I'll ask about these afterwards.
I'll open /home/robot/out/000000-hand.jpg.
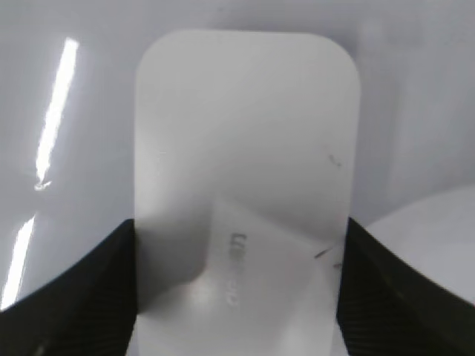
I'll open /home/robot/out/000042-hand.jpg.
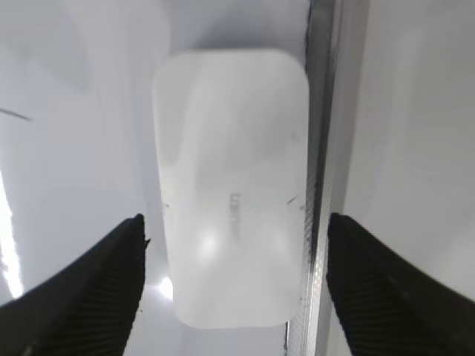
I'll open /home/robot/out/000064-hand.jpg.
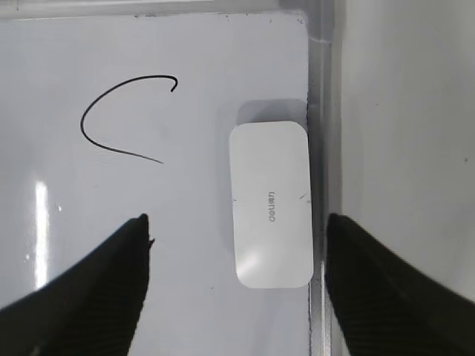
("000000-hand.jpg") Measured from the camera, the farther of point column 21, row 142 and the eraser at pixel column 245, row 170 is point column 21, row 142.
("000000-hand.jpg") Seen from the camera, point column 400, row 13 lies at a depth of 0.106m.
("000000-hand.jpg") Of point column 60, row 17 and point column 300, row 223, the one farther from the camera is point column 60, row 17.
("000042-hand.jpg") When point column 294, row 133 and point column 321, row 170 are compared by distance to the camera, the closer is point column 294, row 133.
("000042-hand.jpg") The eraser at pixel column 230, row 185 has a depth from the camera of 0.147m.
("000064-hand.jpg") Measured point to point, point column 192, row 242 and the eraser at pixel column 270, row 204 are 0.079m apart.
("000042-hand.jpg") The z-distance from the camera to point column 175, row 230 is 0.154m.
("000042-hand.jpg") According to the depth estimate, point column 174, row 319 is 0.204m from the camera.
